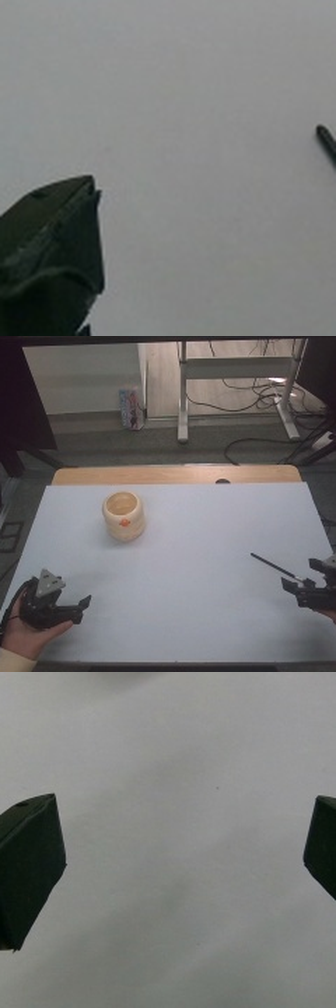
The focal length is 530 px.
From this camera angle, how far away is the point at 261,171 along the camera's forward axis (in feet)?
0.790

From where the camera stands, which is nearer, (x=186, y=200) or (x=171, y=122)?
(x=186, y=200)

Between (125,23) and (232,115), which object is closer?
(232,115)

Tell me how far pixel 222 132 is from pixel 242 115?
14 mm

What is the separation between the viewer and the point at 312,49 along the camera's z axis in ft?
0.934

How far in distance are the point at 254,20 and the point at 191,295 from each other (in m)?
0.174

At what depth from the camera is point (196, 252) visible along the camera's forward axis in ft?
0.730

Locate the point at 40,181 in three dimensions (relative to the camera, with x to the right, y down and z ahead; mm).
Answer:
(-59, 6, 265)

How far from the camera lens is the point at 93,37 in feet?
1.070

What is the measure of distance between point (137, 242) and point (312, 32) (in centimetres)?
15.7

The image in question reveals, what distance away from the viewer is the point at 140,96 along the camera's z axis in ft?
0.944

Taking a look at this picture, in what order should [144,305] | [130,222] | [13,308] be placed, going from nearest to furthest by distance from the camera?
[13,308] → [144,305] → [130,222]

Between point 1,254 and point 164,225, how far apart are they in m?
0.158

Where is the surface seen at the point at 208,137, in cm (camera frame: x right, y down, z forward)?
(2.1, -1.5, 26.0)

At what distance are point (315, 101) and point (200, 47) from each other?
0.077 m

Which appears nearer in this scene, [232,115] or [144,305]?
[144,305]

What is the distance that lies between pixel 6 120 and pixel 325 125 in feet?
0.542

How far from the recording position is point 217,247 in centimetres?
22.1

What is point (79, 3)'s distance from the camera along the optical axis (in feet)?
1.146

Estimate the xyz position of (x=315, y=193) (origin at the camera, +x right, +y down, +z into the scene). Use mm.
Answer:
(65, 11, 227)

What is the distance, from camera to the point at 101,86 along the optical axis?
0.298 metres

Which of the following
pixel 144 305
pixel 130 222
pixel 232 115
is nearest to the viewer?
pixel 144 305

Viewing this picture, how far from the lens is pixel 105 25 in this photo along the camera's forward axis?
13.02 inches
